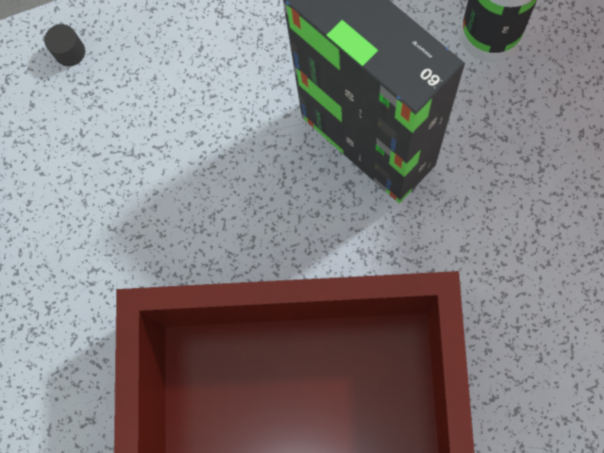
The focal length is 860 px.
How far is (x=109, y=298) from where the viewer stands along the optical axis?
0.584 meters

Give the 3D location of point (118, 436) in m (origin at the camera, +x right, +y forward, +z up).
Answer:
(-0.102, 0.487, -0.117)

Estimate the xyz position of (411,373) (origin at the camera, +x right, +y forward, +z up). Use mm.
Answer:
(71, 556, -95)

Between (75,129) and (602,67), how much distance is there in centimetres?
37.5

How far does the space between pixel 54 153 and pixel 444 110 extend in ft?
0.938

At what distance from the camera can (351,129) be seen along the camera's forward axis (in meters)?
0.536

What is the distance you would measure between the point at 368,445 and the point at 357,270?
11.5 cm

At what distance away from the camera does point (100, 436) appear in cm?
56.2

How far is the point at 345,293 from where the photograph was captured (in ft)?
1.638

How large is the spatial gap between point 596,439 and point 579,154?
19.2 centimetres

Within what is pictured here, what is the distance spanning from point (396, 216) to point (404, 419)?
0.135 m

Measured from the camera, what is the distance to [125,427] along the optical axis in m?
0.488

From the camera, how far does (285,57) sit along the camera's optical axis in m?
0.620

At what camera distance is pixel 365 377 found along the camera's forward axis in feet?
1.829

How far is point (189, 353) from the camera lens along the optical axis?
568 millimetres

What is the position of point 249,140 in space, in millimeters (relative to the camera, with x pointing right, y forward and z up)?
(-37, 606, 60)

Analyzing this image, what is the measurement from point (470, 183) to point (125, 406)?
0.887ft

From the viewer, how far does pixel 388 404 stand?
552 mm
